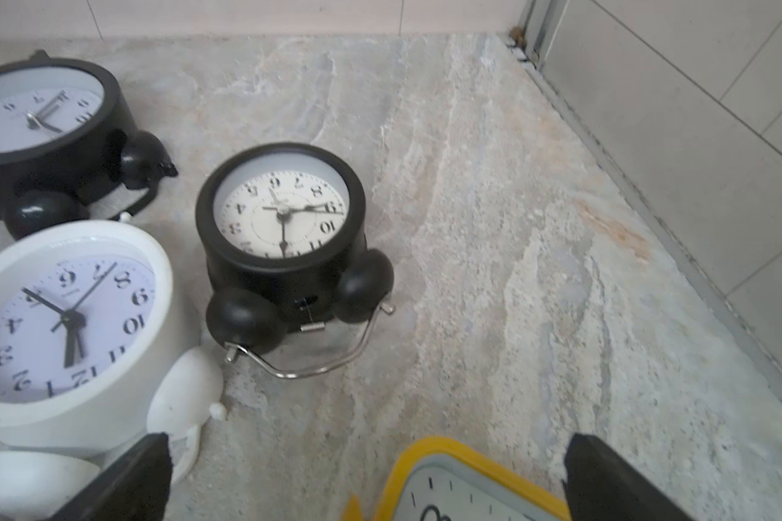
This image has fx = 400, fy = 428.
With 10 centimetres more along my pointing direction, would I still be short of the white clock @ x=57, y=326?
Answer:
Nope
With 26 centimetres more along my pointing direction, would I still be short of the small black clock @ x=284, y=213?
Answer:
Nope
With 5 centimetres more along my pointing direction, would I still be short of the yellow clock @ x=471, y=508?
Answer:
Nope
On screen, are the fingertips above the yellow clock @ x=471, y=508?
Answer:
Yep
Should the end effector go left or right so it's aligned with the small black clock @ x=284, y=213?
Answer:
Left
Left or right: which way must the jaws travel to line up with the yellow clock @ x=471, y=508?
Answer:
Right
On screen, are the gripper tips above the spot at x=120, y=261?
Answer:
Nope
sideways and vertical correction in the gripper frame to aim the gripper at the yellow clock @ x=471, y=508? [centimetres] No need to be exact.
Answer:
4 centimetres to the right, 8 centimetres down
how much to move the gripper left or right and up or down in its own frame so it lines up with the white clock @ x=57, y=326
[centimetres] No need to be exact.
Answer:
13 centimetres to the left, 2 centimetres down
